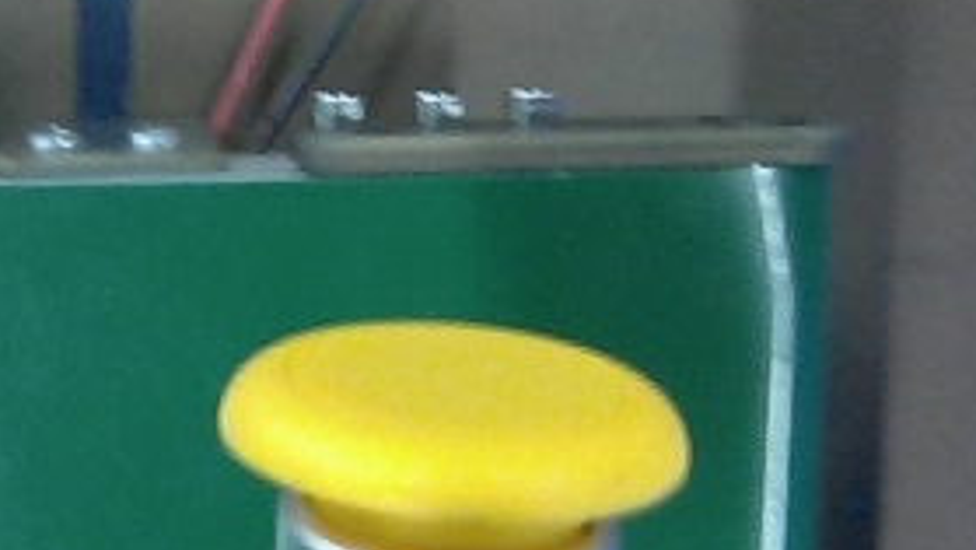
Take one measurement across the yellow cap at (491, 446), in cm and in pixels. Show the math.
Actual size ~ 4.3 cm
Edges: (229, 446), (687, 446)
Size in pixels = 687 - 229 = 458 px
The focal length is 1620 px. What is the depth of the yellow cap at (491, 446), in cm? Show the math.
Depth = focal length * actual size / size in pixels = 1620 * 4.3 / 458 = 15.2 cm
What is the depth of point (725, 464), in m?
0.245
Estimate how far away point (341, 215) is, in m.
0.231
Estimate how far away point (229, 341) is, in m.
0.236
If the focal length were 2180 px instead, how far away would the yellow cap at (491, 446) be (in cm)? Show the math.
Depth = focal length * actual size / size in pixels = 2180 * 4.3 / 458 = 20.5 cm
